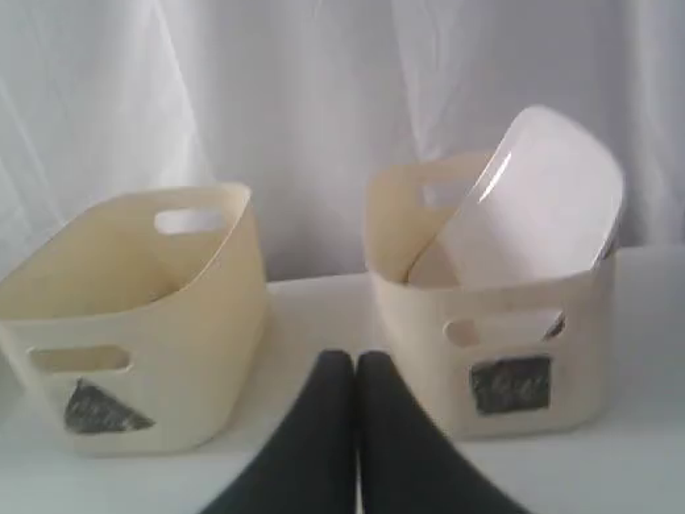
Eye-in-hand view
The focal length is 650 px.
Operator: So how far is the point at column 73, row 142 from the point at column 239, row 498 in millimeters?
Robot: 787 mm
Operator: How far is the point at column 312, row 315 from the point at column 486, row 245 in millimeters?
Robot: 201 mm
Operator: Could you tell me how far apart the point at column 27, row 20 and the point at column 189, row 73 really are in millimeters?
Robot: 182 mm
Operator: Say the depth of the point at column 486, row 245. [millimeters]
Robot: 613 mm
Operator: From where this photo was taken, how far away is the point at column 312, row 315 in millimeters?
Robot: 697 mm
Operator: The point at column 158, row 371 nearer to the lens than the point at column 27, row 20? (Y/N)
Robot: Y
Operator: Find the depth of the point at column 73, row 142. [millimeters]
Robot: 777 mm
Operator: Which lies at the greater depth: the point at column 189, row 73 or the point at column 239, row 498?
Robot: The point at column 189, row 73
